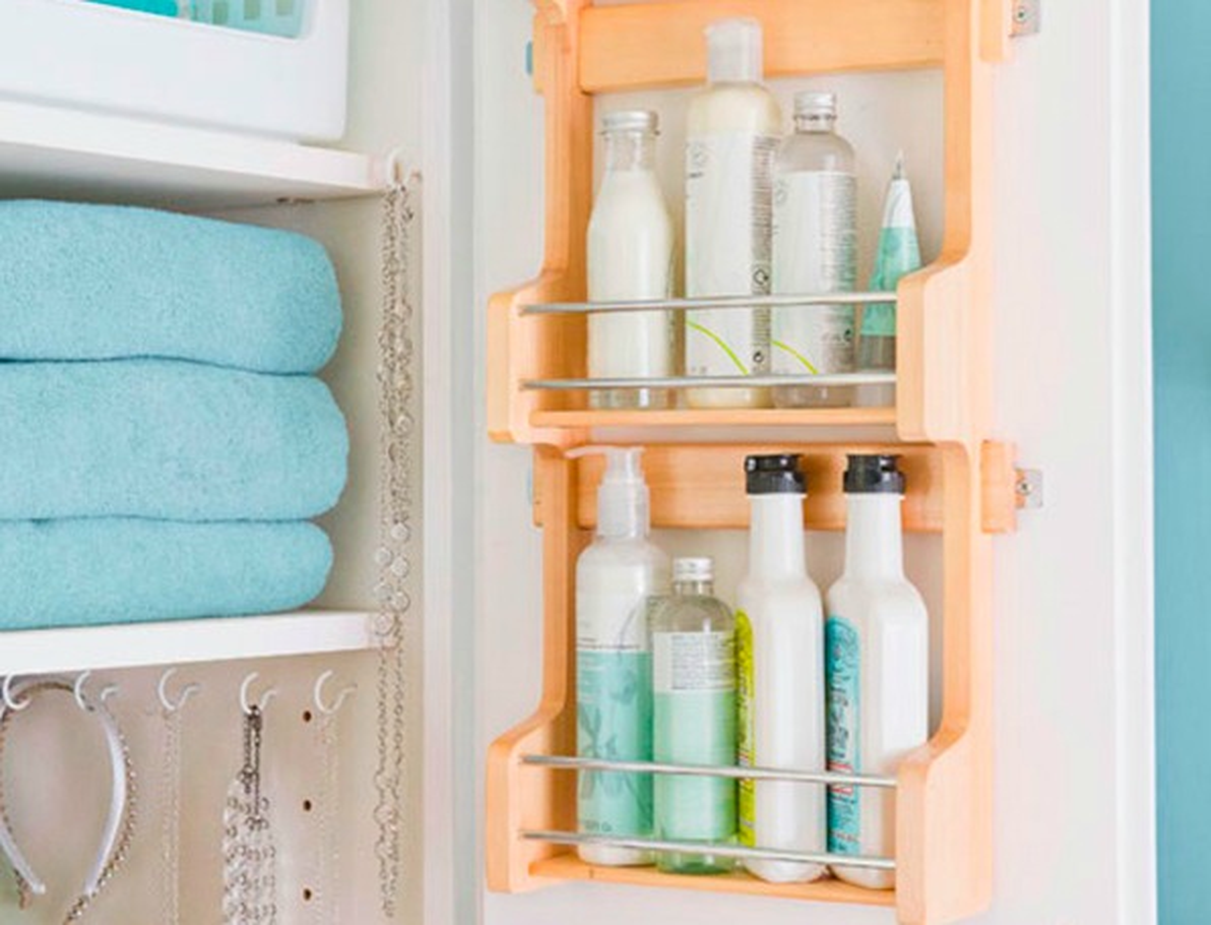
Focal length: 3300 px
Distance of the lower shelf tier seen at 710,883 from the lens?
Maybe 1.67 meters.

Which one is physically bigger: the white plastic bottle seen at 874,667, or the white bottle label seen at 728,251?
I think the white plastic bottle.

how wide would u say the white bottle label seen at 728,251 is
Approximately 0.04 meters.

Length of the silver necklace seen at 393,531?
0.41 meters or so.

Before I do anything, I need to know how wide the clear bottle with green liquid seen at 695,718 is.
Looks like 0.04 meters.

